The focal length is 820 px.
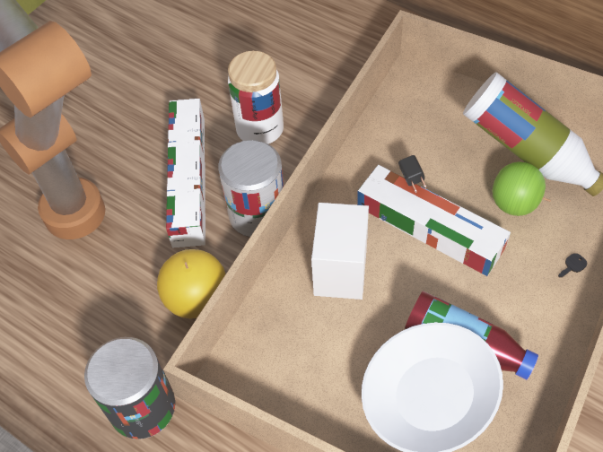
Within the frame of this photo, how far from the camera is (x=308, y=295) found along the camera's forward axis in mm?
979

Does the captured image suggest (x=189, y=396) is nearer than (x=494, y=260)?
Yes

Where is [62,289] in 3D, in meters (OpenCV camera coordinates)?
(-0.292, 0.077, 1.002)

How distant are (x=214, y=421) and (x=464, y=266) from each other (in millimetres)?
349

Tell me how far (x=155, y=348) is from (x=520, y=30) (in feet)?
2.285

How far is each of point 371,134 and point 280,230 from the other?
206mm

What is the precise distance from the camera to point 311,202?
1.053m

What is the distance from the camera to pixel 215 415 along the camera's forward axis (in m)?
0.902

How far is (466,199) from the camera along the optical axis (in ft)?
3.427

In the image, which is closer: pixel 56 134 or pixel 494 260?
pixel 56 134

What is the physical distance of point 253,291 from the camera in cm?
98.6

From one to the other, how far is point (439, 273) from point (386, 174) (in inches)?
5.55

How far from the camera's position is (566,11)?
3.682 ft

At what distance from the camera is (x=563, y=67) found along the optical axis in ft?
3.490

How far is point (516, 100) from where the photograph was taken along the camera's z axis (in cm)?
98.2

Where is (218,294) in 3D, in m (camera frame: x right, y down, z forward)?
(-0.092, 0.076, 0.904)
